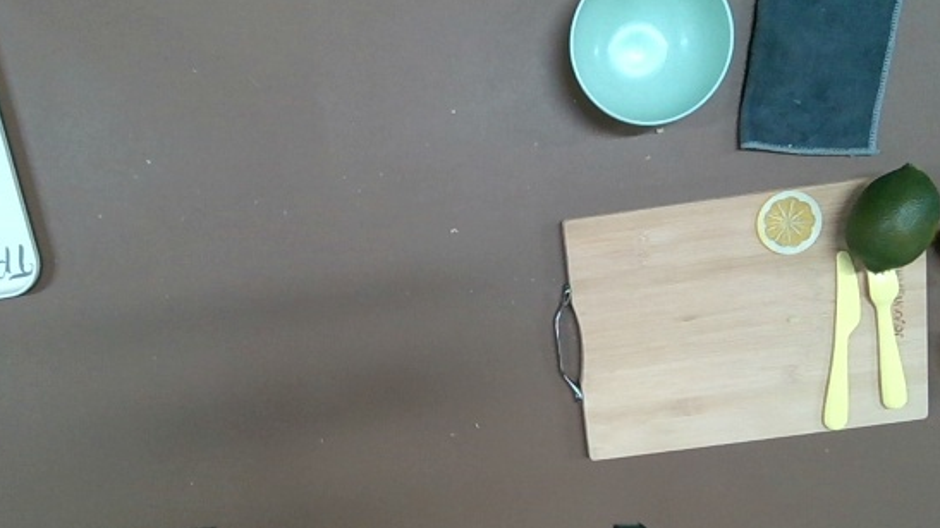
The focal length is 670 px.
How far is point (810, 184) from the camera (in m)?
0.610
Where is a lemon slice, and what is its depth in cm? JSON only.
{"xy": [789, 219], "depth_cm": 60.5}
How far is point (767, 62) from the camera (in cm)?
58.8
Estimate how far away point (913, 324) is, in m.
0.622
